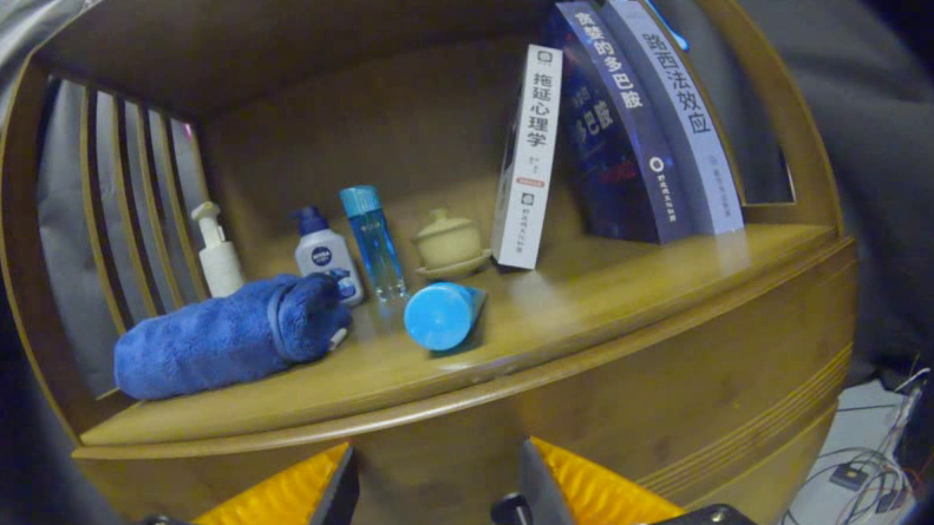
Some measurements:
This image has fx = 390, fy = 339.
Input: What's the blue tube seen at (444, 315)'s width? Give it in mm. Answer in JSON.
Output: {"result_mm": 34}
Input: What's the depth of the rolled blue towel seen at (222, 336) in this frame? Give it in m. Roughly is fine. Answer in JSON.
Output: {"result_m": 0.21}
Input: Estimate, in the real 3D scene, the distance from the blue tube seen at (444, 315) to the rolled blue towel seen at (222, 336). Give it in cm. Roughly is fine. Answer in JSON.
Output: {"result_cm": 14}
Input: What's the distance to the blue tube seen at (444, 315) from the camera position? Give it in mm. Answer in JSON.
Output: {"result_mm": 173}
